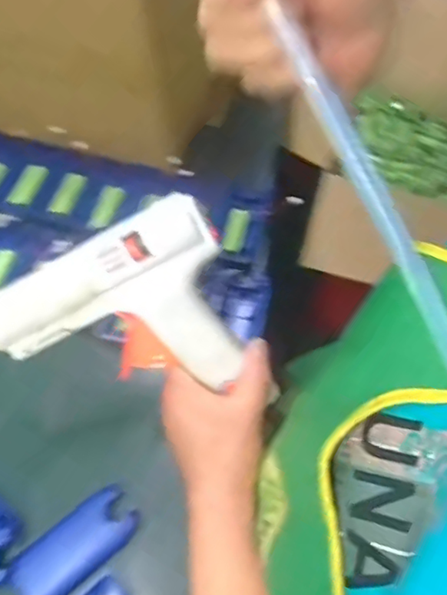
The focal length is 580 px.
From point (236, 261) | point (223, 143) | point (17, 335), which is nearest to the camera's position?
point (17, 335)

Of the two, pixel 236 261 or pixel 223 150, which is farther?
pixel 223 150

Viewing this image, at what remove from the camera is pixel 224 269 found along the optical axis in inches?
21.72

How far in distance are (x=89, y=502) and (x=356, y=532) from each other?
239 millimetres

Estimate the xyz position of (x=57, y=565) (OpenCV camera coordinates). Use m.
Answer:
(-0.120, 0.193, 0.445)

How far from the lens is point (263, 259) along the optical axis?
0.558 m

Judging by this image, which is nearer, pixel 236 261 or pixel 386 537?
pixel 386 537

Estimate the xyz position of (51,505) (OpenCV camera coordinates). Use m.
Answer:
(-0.137, 0.163, 0.481)

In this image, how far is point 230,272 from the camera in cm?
55.0

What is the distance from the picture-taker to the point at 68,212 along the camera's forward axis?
1.934 ft

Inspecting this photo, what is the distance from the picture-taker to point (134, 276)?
1.289 feet

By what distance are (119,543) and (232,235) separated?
283 mm

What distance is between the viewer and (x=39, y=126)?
0.582 metres

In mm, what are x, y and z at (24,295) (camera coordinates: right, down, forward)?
(-136, -2, 399)

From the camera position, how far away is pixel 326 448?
30.1cm

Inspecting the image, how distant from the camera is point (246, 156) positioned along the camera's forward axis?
0.617 metres

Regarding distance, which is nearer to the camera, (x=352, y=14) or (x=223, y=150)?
(x=352, y=14)

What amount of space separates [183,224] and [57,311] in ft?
0.347

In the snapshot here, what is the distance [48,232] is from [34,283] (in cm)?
18.4

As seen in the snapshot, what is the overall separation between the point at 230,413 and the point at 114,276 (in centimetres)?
12.0

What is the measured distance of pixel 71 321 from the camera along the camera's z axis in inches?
15.75

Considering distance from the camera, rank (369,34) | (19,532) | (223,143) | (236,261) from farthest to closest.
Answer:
1. (223,143)
2. (236,261)
3. (19,532)
4. (369,34)

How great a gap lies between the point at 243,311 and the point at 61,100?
0.861 ft
